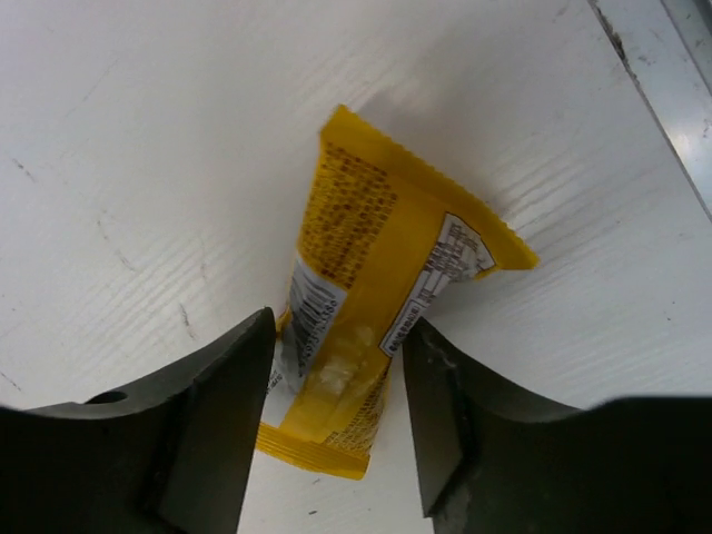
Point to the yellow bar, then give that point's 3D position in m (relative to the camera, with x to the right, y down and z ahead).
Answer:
(378, 233), at (0.005, -0.010, 0.106)

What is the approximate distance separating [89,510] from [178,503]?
23 mm

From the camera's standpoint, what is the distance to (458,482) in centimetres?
7.0

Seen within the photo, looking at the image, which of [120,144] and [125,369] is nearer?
[120,144]

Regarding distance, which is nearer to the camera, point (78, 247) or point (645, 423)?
point (645, 423)

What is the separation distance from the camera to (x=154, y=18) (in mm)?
126

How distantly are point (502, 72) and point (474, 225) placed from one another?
4.3 centimetres

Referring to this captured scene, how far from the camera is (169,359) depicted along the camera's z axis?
0.177 meters

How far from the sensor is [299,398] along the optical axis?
137 millimetres

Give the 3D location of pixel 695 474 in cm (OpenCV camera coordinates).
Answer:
(2.4, 1.4, 3.1)

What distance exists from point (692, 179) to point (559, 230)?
0.120 ft

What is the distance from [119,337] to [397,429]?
118 millimetres

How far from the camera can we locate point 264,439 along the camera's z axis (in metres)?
0.153

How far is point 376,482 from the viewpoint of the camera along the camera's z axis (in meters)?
0.184

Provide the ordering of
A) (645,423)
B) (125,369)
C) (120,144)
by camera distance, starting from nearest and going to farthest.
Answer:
(645,423), (120,144), (125,369)

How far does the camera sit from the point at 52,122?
0.472ft

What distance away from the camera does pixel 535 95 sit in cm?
11.7

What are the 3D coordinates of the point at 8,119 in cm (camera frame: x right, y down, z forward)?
(-11.8, -5.2, 14.6)
